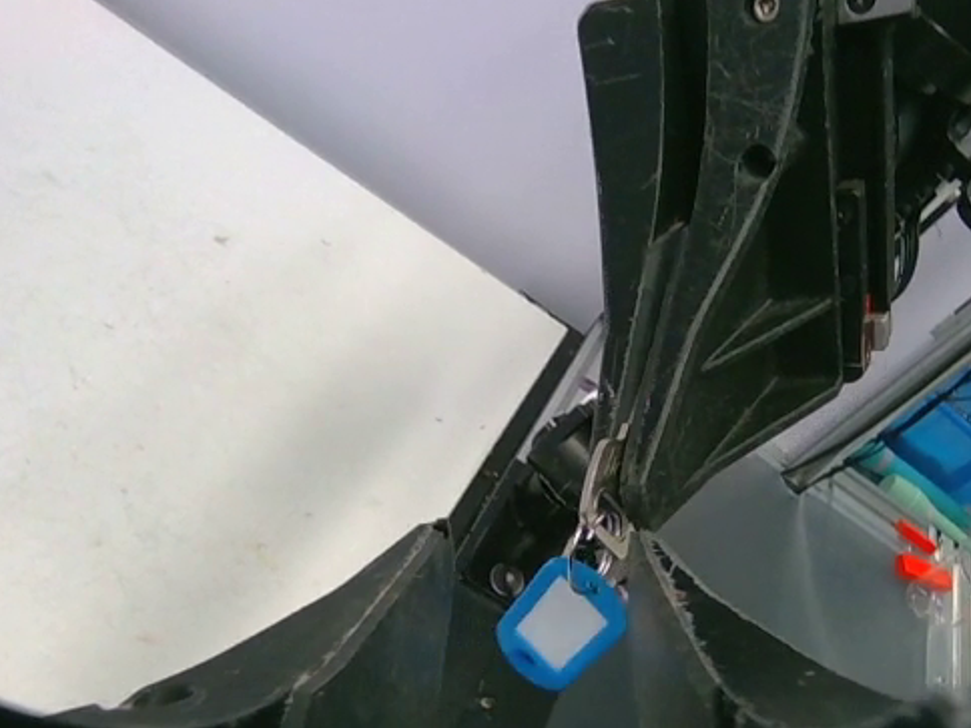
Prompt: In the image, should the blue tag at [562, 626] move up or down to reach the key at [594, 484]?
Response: up

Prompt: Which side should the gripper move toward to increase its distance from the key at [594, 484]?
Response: left

